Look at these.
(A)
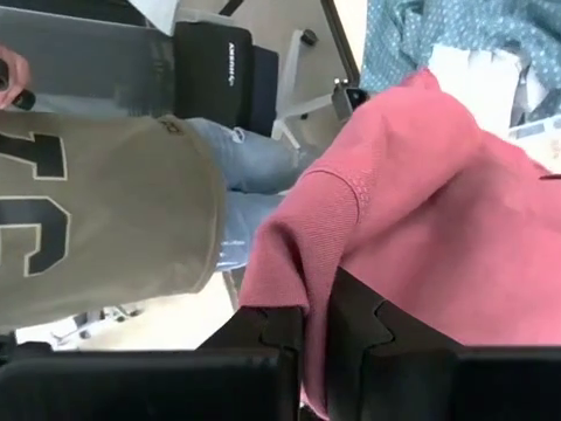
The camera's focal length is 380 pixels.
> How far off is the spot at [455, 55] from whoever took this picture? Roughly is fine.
approx. 0.39 meters
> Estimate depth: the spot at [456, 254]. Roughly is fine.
approx. 0.13 meters
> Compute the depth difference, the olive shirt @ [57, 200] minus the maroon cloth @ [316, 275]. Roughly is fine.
approx. 0.55 meters
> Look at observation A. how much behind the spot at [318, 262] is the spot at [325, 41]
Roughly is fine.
approx. 1.42 meters
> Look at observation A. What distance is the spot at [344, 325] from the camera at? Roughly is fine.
approx. 0.07 meters
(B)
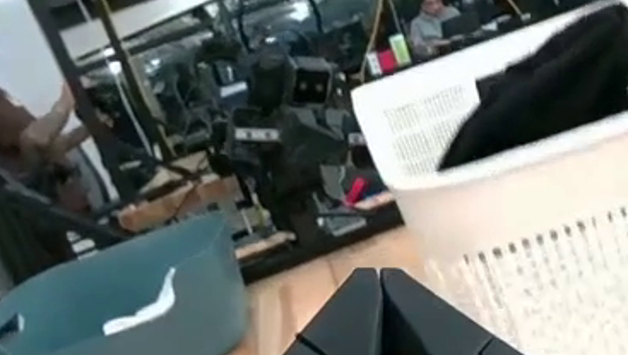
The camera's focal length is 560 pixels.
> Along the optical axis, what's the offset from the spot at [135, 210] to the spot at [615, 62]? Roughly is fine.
approx. -1.51 meters
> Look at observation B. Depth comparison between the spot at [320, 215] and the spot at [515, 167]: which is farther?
the spot at [320, 215]
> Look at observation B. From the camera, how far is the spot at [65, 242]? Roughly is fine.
approx. 0.77 meters
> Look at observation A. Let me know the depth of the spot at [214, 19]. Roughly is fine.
approx. 1.18 meters
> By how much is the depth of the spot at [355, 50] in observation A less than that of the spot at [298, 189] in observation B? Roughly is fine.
0.22 meters
